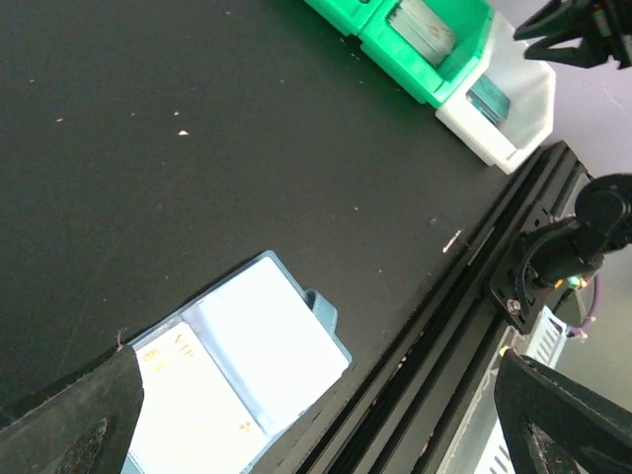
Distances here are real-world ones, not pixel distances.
(1) Tell me how far it is between the spot at pixel (257, 38) and the spot at pixel (98, 258). Reply in plain English.
Solution: About 260mm apart.
(2) Say whether the spot at pixel (445, 50) sits closer to the lens than the spot at pixel (105, 96) does. Answer yes or no.
Solution: No
(3) Is the camera more than 400mm away from the spot at pixel (174, 366)? Answer yes or no.
Solution: No
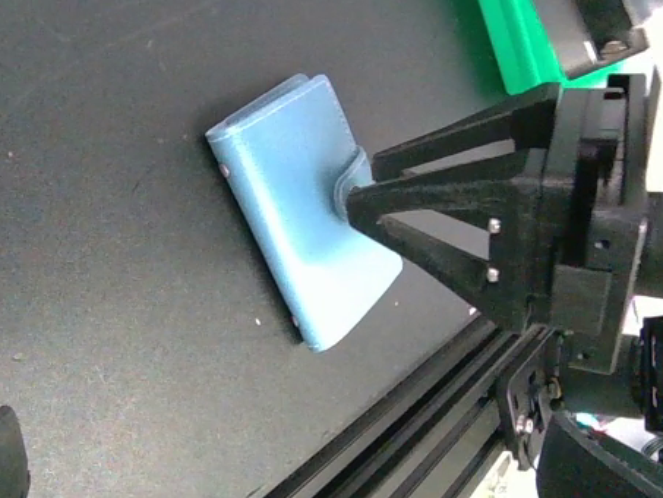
(4) Tell me how far it is between the spot at pixel (518, 369) and the spot at pixel (316, 446). Reply in plain English.
Solution: About 206mm apart.
(5) Say whether the spot at pixel (608, 180) sits closer to the lens than the spot at pixel (316, 446) does. Answer yes or no.
Solution: Yes
(6) Is the camera more than 430mm away from the spot at pixel (234, 378)? Answer yes or no.
Solution: No
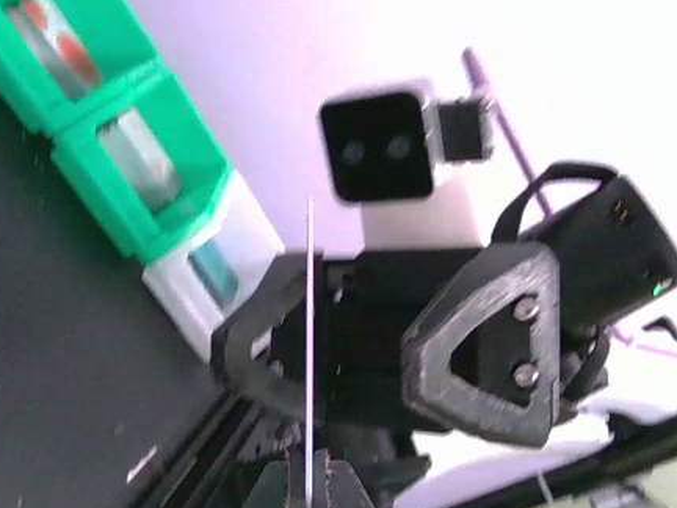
(7) Tell me how far it is between the spot at pixel (220, 420) and the spot at pixel (69, 268). Reply in plain English.
Solution: About 194mm apart.
(8) Say whether the spot at pixel (572, 489) sits closer to the lens than the spot at pixel (220, 420) does. Answer yes or no.
Solution: No
(9) Is the camera more than 80mm away from the spot at pixel (267, 308)? Answer yes or no.
Solution: Yes
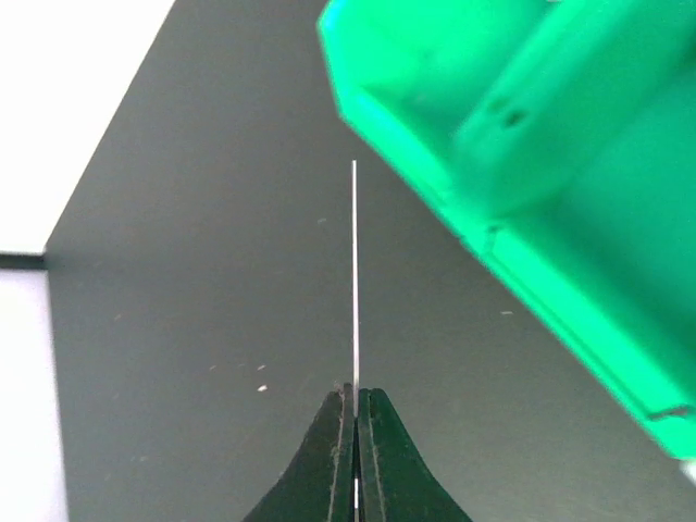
(10) Tell me how far it is between the spot at pixel (201, 181) and the spot at pixel (286, 141). Reply in plain English.
Solution: About 137mm apart.
(11) Say whether the spot at pixel (375, 298) sits closer to the lens than the spot at pixel (581, 423) does. Answer yes or no.
Solution: No
(12) Is the camera more than 100mm away from the spot at pixel (539, 448)? Answer yes or no.
Solution: Yes
